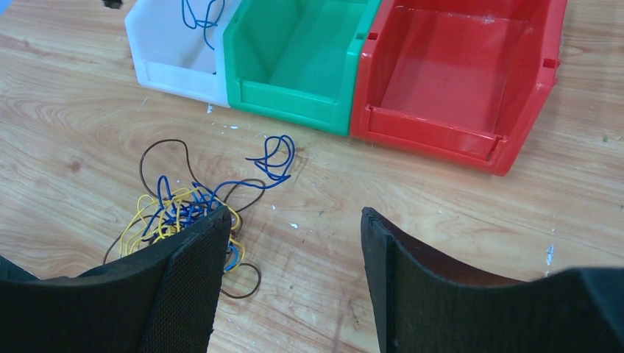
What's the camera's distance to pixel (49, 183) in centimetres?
36.2
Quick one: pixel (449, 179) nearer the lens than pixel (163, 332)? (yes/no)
No
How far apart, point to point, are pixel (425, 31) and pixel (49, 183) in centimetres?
44.6
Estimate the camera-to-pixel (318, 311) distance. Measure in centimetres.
24.5
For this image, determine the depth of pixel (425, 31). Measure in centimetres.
31.2
